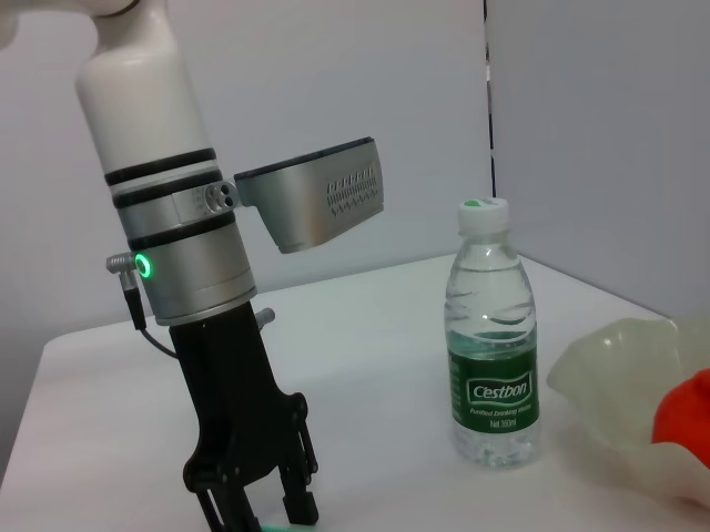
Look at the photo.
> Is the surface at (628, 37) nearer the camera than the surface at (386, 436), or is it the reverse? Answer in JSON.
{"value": "surface at (386, 436)"}
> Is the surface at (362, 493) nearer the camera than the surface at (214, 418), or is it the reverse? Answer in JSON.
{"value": "surface at (214, 418)"}
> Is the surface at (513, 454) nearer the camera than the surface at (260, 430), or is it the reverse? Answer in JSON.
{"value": "surface at (260, 430)"}
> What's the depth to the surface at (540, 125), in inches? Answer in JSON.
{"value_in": 32}
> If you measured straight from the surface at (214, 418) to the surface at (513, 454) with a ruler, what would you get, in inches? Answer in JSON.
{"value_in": 8}
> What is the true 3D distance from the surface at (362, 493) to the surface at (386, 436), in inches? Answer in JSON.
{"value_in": 3}
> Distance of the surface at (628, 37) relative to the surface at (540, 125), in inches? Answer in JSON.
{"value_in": 7}
